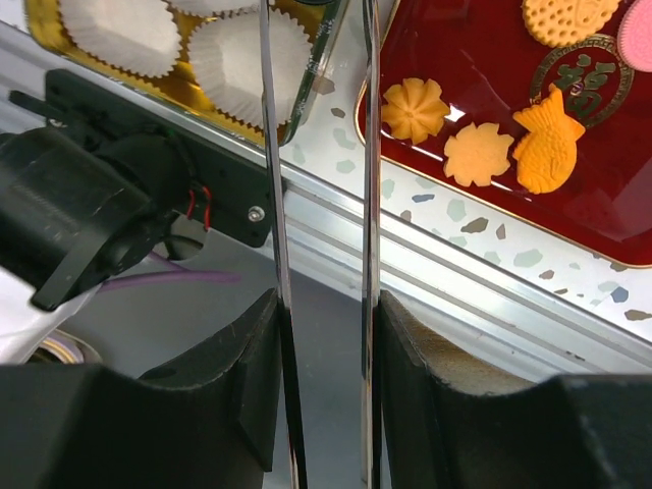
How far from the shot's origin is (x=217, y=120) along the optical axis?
27.0 centimetres

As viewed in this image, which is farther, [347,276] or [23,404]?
[347,276]

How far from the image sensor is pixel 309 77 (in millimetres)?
242

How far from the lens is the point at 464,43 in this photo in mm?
238

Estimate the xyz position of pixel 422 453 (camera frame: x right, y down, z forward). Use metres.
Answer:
(0.016, 0.036, 0.071)

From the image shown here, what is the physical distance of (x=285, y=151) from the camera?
0.995 feet

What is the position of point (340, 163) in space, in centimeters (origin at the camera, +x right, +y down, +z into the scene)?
(0.5, -6.5, 29.9)

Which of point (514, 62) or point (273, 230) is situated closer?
point (514, 62)

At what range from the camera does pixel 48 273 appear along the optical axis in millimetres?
206

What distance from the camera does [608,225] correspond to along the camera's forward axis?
0.28 meters

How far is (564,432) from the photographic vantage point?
1.33 inches

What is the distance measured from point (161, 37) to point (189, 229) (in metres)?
0.16

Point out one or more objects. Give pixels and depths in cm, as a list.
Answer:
- cookies (478,153): 25.8 cm

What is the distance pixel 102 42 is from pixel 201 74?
73 millimetres

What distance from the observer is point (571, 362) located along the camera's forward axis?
35.4 cm

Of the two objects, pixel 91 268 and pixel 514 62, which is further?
pixel 514 62

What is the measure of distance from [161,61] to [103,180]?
99 millimetres

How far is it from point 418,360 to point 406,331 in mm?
19
